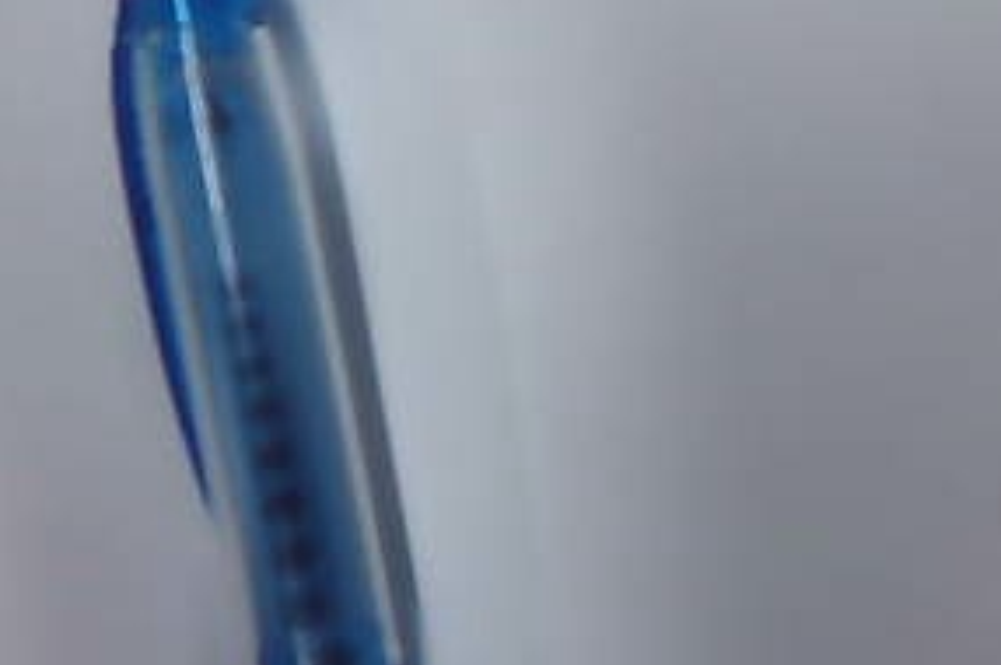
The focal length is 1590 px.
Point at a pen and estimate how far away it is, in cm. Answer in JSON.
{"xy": [222, 134], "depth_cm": 12.9}
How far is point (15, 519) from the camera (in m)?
0.151
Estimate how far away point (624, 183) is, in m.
0.135
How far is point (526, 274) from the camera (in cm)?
13.8
